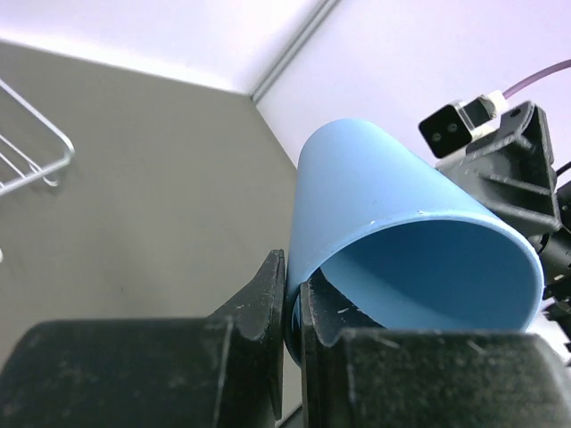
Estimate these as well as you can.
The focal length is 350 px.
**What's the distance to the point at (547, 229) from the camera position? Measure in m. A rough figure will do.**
approximately 0.20 meters

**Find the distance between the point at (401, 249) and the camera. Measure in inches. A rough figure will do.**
approximately 7 inches

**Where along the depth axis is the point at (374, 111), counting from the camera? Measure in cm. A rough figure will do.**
approximately 84 centimeters

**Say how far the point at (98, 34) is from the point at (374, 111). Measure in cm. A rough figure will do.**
approximately 60 centimeters

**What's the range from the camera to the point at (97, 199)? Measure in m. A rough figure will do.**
approximately 0.49 meters

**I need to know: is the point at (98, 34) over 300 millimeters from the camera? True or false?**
true

